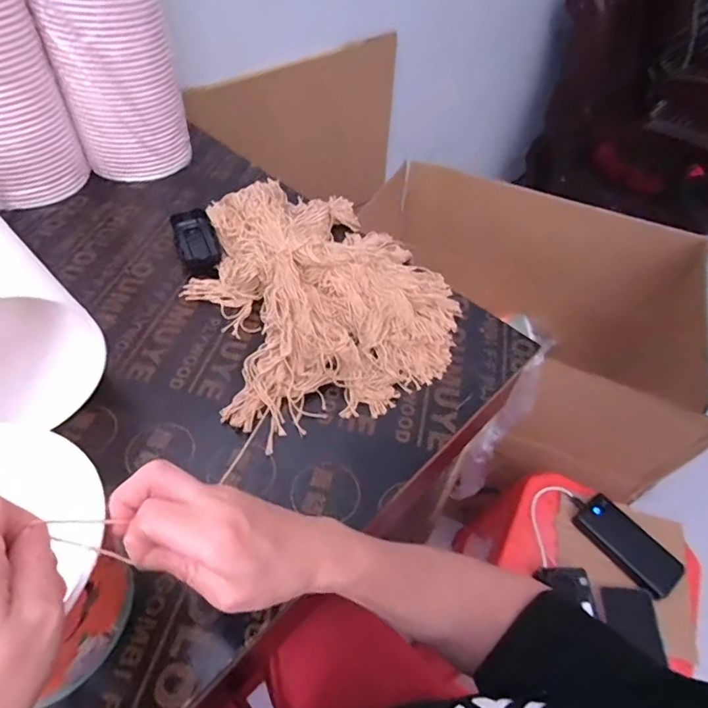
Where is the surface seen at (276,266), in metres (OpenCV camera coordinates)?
(-0.094, -0.107, 0.587)

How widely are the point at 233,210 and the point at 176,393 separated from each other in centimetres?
28.1

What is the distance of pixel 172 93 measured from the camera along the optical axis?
0.714m

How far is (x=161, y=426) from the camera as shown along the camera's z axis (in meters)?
0.482

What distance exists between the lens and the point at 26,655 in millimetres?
203

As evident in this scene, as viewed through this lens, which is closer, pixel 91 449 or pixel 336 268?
pixel 91 449

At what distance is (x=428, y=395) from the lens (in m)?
0.521

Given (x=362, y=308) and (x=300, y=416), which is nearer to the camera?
(x=300, y=416)

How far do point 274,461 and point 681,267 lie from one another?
98.2 centimetres

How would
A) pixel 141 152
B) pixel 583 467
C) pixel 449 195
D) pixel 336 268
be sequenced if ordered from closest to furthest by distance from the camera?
pixel 336 268 < pixel 141 152 < pixel 583 467 < pixel 449 195

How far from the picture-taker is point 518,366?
56.6 cm

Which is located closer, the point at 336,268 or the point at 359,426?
the point at 359,426

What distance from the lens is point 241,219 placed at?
0.633m

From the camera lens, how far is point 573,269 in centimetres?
122.3

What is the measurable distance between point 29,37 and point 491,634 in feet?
2.753

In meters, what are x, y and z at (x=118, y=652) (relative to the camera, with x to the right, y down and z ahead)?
(-0.175, 0.222, 0.357)

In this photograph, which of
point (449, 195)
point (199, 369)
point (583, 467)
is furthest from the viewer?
point (449, 195)

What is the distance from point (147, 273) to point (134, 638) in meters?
0.426

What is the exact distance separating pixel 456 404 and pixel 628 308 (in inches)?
36.45

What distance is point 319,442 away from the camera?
48.1 centimetres

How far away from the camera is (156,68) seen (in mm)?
674

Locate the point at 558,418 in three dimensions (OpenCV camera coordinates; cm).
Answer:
(35.4, 11.1, 83.1)

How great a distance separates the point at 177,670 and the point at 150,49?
728mm
